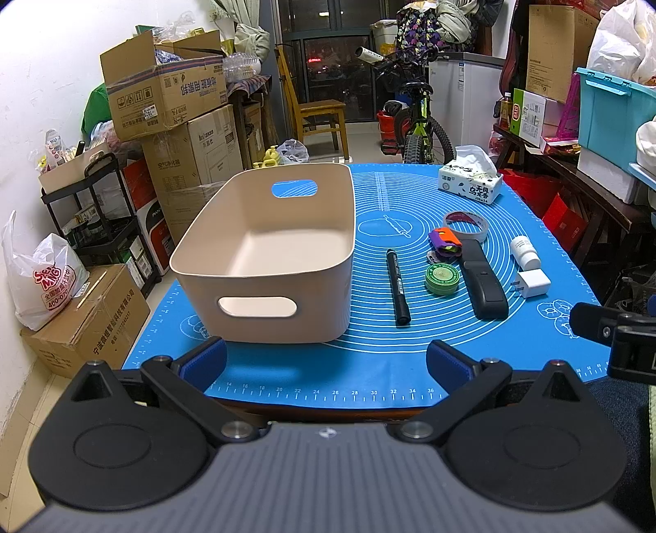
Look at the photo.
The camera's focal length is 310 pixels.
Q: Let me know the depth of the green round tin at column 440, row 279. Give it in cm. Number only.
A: 40
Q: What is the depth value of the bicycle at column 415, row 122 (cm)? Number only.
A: 116
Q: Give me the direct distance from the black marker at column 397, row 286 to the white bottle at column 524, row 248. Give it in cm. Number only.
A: 23
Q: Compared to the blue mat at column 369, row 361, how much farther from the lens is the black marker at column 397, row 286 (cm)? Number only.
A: 7
